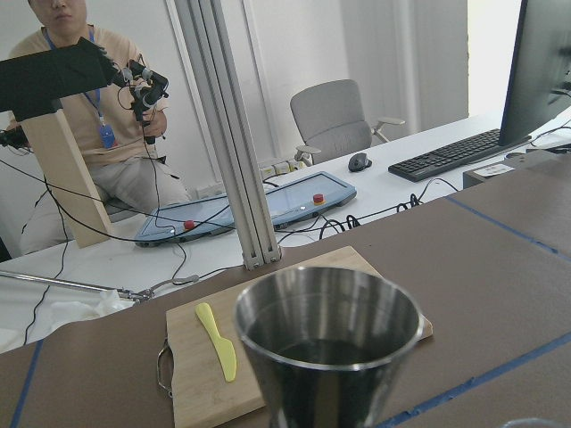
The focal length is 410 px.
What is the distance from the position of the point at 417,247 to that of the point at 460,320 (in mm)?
189

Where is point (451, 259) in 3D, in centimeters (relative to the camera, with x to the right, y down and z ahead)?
(26.4, 6.8, 66.1)

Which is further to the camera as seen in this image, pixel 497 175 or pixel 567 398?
pixel 497 175

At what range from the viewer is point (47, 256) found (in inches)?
49.59

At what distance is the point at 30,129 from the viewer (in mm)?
1114

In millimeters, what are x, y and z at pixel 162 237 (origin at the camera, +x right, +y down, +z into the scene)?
(-340, 59, 1145)

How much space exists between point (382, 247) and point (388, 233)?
5.0 centimetres

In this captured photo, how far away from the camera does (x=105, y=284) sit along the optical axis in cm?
102.7

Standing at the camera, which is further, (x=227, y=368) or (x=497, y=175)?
(x=497, y=175)

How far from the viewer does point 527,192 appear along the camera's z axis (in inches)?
31.50

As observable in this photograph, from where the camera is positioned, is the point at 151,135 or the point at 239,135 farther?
the point at 151,135

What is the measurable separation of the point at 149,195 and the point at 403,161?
89.7 cm

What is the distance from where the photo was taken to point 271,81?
259.3cm

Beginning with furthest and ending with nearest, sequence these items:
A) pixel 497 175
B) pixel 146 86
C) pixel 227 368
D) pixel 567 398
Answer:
1. pixel 146 86
2. pixel 497 175
3. pixel 227 368
4. pixel 567 398

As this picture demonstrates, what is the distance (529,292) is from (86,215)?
1.141m

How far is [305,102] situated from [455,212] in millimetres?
1572

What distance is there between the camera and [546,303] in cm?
53.3

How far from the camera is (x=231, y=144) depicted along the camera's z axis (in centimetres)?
65.3

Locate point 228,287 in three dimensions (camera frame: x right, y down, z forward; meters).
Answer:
(-0.097, 0.121, 0.706)

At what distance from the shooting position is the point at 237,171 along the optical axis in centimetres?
67.2

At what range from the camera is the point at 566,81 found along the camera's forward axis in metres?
1.070

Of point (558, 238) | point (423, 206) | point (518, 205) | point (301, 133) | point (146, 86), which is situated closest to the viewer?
point (558, 238)

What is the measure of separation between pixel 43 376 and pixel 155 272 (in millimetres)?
439
